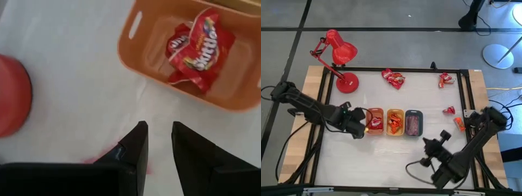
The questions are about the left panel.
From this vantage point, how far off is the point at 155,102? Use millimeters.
Depth: 239 millimeters.
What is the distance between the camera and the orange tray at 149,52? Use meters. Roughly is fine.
0.24 meters, roughly.
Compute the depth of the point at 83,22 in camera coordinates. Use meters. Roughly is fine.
The depth is 0.28 meters.
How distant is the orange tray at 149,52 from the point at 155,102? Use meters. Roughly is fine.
Just about 0.07 meters.
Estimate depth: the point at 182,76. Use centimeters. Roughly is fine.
20 centimeters.
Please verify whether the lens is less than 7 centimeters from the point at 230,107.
No
